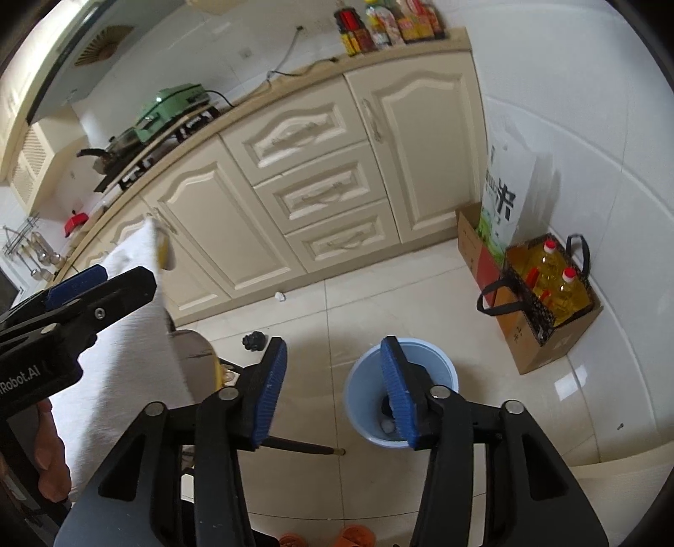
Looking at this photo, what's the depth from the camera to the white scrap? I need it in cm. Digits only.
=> 109.9
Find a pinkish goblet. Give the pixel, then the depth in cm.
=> No pinkish goblet visible
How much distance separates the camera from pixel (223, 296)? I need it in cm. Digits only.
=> 111.1
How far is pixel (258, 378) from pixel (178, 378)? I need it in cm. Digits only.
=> 21.0
